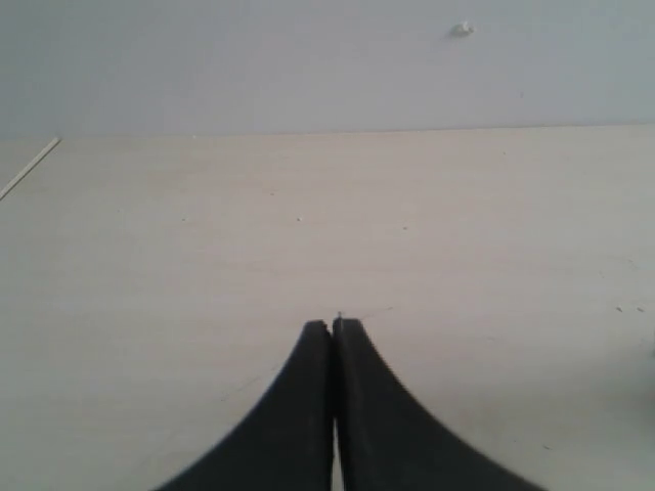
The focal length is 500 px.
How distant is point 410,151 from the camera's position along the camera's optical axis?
0.630 meters

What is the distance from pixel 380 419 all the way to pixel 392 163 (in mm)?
545

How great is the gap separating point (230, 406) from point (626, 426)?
24.5cm

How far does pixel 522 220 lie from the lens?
1.623 ft

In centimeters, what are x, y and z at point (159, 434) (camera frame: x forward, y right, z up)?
(31.5, -10.3, -13.1)

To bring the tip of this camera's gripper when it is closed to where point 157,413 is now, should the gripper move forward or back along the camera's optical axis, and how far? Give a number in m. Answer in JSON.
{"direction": "forward", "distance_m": 0.207}

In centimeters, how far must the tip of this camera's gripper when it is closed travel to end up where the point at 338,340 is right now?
1.7

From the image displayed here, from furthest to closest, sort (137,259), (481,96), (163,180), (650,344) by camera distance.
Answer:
(481,96), (163,180), (137,259), (650,344)

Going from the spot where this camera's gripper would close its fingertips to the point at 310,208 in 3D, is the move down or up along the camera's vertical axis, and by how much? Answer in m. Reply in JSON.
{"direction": "up", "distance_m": 0.047}

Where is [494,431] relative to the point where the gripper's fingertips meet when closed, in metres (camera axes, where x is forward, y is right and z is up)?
(0.188, 0.101, -0.094)

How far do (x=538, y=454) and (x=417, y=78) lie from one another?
46.8 centimetres

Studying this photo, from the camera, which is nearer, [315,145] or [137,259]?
[137,259]

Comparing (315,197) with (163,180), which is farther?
(163,180)

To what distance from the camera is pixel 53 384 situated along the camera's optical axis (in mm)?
350

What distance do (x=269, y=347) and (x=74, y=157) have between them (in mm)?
434

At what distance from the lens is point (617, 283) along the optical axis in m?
0.413

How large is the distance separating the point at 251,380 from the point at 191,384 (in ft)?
0.132

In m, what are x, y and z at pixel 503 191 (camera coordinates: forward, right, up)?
(0.540, 0.189, 0.033)

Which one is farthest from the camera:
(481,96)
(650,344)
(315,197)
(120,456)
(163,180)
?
(481,96)

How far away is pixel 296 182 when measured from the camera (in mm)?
574

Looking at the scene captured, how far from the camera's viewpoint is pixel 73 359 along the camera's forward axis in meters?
0.368

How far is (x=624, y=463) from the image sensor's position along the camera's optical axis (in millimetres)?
288

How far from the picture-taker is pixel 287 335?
379mm

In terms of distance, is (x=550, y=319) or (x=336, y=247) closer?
(x=550, y=319)

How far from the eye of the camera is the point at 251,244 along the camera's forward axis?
476 millimetres

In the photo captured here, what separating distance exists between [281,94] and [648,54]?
0.451 m

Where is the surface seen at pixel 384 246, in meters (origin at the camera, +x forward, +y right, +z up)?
(0.466, 0.054, -0.022)
